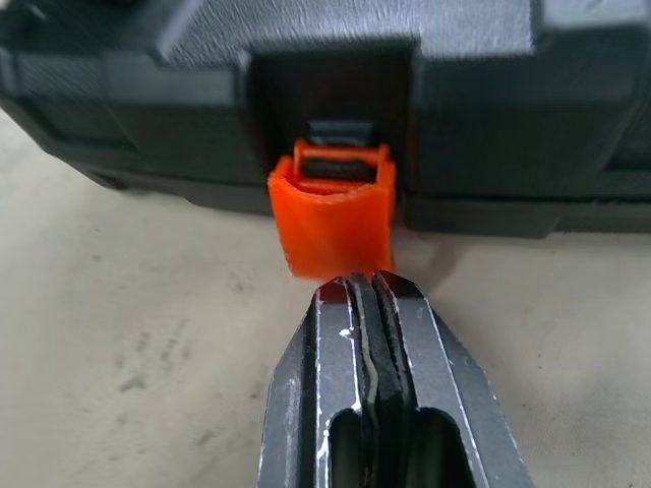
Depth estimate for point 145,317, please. 5.0 in
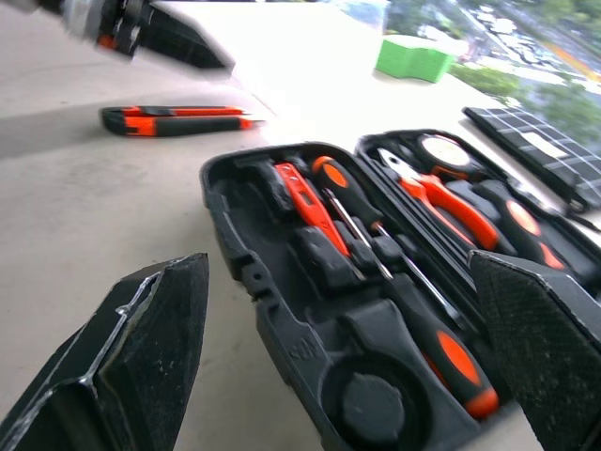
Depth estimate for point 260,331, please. 8.3 in
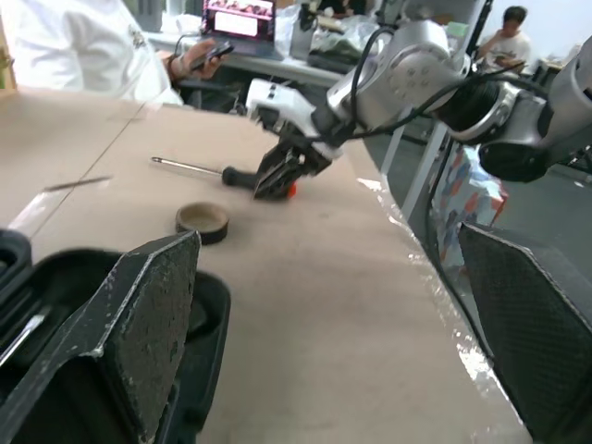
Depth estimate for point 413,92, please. 13.1 in
